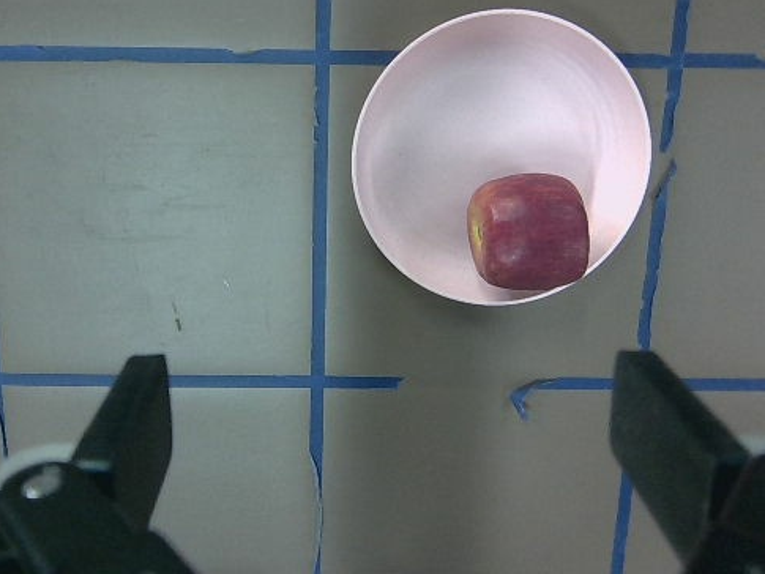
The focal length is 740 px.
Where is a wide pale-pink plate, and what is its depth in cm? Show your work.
Location: (481, 108)
Edges: (352, 157), (650, 157)
Span in pixels = 650 - 352 = 298 px
True span ≈ 19.5 cm
Depth = focal length × true span / span in pixels = 740 × 19.5 / 298 = 48.4 cm
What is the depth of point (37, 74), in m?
0.492
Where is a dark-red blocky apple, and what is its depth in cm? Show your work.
Location: (529, 231)
Edges: (469, 234), (589, 234)
Span in pixels = 589 - 469 = 120 px
True span ≈ 7.3 cm
Depth = focal length × true span / span in pixels = 740 × 7.3 / 120 = 45.0 cm
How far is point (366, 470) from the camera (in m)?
0.559
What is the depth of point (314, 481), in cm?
56.0
